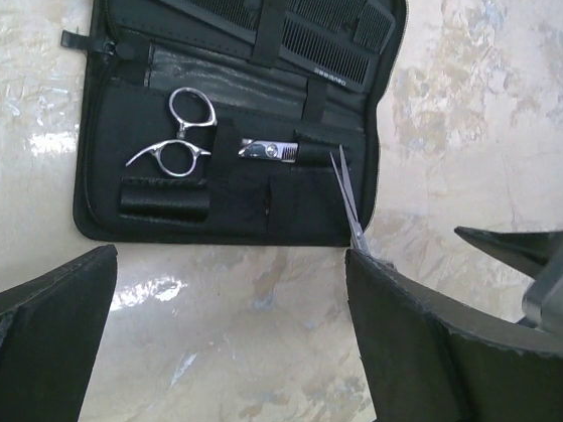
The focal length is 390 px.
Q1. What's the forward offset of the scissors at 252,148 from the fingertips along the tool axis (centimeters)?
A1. 11.6

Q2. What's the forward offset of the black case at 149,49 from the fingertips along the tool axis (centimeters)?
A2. 13.6

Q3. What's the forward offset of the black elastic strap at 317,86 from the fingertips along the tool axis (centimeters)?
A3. 17.3

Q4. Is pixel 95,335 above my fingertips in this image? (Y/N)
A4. N

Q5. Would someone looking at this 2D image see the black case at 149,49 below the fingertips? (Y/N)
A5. N

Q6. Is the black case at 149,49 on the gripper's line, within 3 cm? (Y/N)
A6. N

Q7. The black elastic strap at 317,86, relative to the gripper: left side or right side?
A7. right

